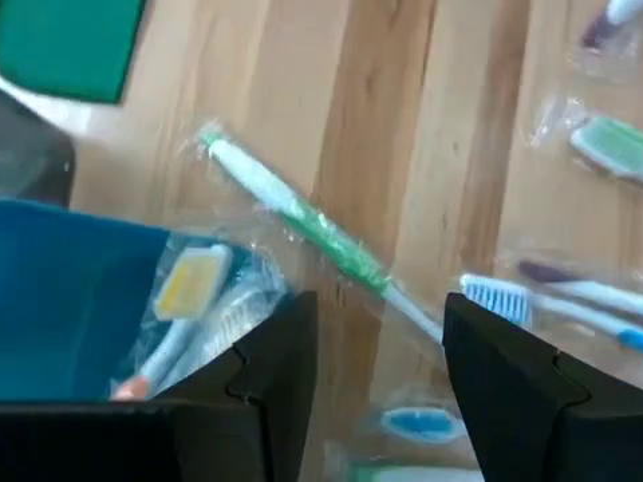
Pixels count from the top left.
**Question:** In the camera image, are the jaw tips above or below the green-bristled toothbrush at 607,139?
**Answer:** Below.

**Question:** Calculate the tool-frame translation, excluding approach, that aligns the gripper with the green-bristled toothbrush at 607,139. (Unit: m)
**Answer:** 0.111 metres right / 0.033 metres up.

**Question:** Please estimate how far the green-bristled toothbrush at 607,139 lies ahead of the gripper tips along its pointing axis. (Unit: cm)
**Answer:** ~10.4 centimetres.

